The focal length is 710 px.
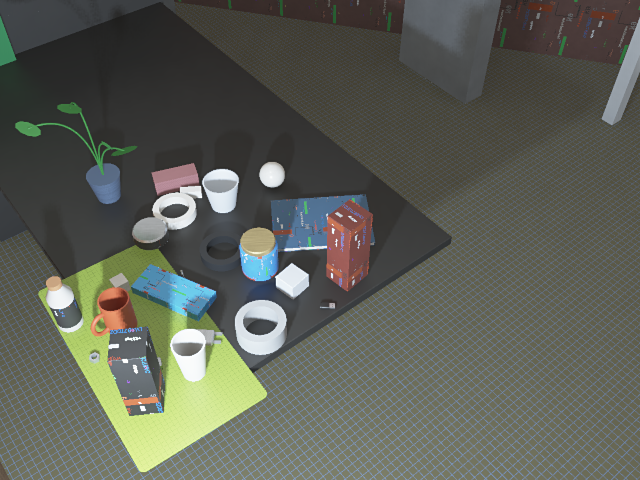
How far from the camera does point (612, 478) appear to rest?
206.2cm

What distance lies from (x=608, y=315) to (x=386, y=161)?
1.077 metres

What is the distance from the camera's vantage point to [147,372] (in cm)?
130.3

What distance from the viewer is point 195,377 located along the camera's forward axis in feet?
4.771

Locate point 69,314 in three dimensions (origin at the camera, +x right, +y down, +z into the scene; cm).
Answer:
(-53.5, 15.9, 150.8)

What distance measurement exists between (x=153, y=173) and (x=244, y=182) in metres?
0.236

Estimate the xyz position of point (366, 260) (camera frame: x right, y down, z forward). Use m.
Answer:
(0.106, 0.047, 1.613)

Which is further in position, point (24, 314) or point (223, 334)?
point (24, 314)

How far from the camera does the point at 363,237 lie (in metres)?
1.536

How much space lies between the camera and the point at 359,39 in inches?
142.32

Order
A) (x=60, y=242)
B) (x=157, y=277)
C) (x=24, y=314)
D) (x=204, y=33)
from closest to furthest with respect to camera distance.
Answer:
1. (x=157, y=277)
2. (x=60, y=242)
3. (x=24, y=314)
4. (x=204, y=33)

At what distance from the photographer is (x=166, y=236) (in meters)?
1.712

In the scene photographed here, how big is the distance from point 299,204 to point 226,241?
8.42 inches

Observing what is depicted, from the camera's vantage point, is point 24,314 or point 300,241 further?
point 24,314

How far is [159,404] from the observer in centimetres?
139.2

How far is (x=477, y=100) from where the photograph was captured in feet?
10.744

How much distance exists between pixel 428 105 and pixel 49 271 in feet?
5.869

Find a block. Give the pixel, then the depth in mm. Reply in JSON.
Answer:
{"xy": [292, 281], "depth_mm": 1591}
